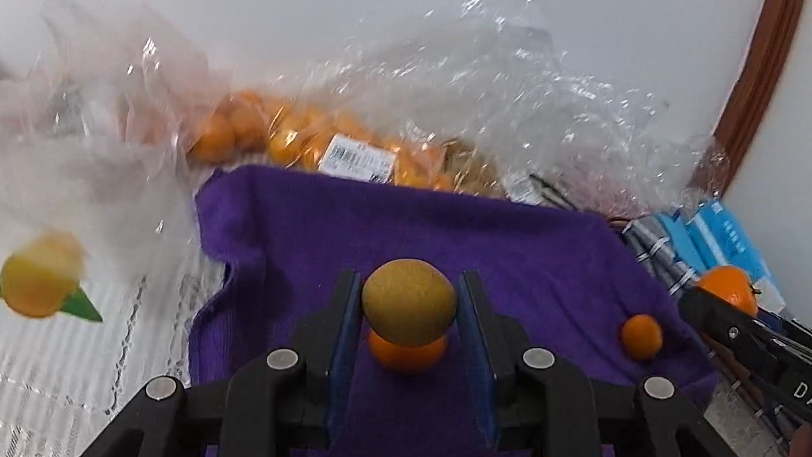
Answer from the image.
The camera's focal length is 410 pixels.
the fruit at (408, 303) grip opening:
27 mm
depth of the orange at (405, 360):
189 mm
